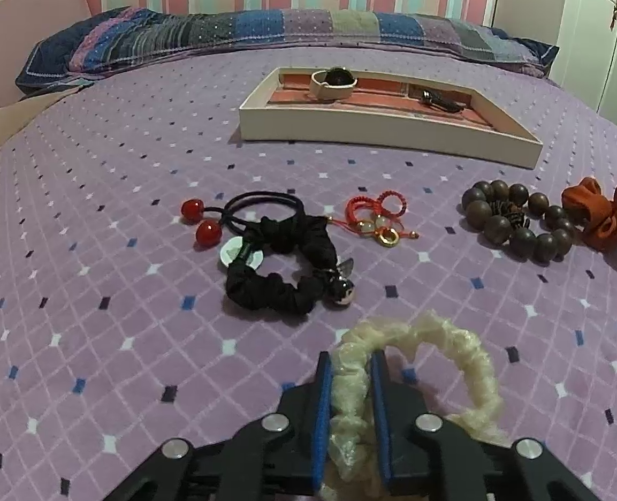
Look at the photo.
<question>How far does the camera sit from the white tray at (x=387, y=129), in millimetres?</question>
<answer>Maybe 301 mm.</answer>
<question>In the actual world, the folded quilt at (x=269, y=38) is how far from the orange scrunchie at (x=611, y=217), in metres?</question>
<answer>roughly 1.074 m</answer>
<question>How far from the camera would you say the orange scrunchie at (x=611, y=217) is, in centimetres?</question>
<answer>It's roughly 18.1 cm from the lens.</answer>
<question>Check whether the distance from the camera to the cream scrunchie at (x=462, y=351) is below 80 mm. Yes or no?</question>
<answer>no</answer>
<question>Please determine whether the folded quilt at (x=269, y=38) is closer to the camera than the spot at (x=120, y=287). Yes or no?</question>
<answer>no</answer>
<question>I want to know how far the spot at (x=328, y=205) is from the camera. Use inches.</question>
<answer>9.0 in.</answer>
